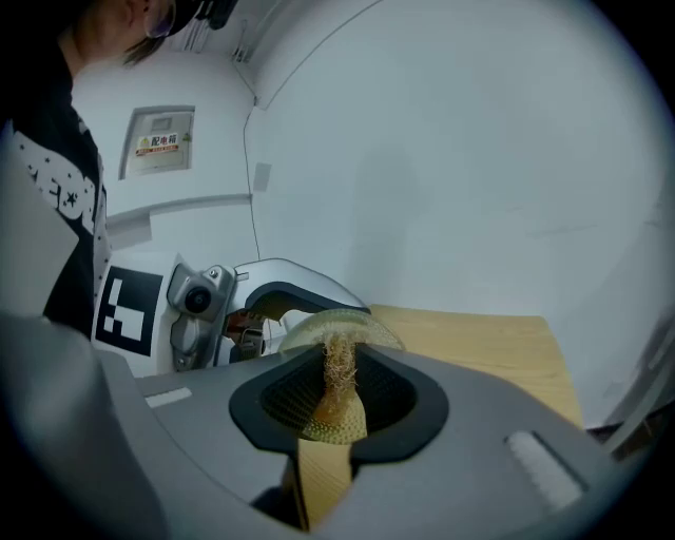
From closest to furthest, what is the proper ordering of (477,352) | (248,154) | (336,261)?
(477,352), (336,261), (248,154)

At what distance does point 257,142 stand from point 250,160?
0.145 metres

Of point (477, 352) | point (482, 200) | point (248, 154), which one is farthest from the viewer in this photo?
point (248, 154)

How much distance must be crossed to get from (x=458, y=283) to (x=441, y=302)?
88mm

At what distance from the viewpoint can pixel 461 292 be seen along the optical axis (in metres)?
0.425

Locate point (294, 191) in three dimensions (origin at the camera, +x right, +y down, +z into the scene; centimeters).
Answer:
(-24.5, -41.3, 81.3)

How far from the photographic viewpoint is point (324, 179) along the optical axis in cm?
66.2

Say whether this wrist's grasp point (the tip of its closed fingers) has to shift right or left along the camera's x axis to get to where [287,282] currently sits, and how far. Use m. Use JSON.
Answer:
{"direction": "left", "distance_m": 0.031}

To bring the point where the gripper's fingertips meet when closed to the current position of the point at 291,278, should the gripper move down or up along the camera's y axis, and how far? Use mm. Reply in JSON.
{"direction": "up", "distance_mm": 44}

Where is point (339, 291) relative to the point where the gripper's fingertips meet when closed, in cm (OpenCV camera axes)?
(0.7, -3.5, 0.7)

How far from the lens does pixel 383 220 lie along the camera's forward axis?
541 mm

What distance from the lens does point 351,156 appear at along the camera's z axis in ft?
1.793

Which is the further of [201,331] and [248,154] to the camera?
[248,154]

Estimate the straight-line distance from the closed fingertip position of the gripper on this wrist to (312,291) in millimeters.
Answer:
38

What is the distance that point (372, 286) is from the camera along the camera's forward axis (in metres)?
0.641

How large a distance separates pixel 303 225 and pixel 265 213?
427mm

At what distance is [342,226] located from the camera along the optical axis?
2.180 ft

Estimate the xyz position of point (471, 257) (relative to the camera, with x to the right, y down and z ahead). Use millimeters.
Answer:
(383, -25, 383)

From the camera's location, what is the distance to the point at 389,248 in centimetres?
55.3

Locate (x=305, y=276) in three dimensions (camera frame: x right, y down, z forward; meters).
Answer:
(-0.025, 0.008, 0.115)

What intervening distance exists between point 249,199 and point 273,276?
112.2cm

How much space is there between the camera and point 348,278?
28.32 inches

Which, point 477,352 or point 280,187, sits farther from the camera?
point 280,187

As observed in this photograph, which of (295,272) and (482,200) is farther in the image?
(482,200)

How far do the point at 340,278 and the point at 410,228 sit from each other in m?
0.397

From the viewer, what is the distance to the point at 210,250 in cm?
83.3

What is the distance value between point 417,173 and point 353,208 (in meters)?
0.264
